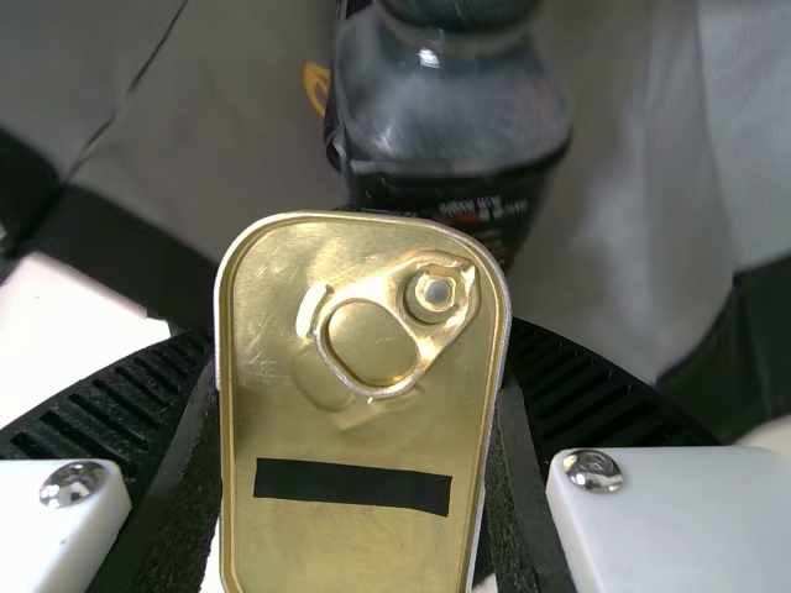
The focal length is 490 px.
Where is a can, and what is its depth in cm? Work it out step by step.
Position in the image: (363, 324)
Endpoints: (221, 402), (492, 402)
Span in pixels = 492 − 221 = 271 px
Physical span ≈ 5.2 cm
Distance = focal length × physical span ÷ span in pixels = 490 × 5.2 ÷ 271 = 9.4 cm
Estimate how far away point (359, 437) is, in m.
0.094
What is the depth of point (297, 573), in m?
0.099
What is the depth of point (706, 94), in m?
0.264
